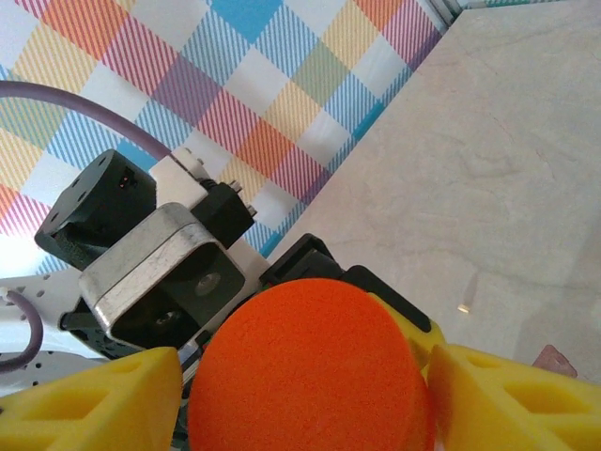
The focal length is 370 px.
| larger camera distance pixel (x=304, y=224) or pixel (x=336, y=383) | pixel (x=304, y=224) |
| 3D dist pixel (x=336, y=383) to pixel (x=304, y=224) | 25.1 inches |
| lens-to-pixel (x=387, y=346) distance | 2.9 inches |
| pixel (x=194, y=295) z distance from camera | 4.8 inches |
| depth at pixel (x=347, y=40) | 26.8 inches |
| pixel (x=284, y=228) distance from lens | 32.2 inches |
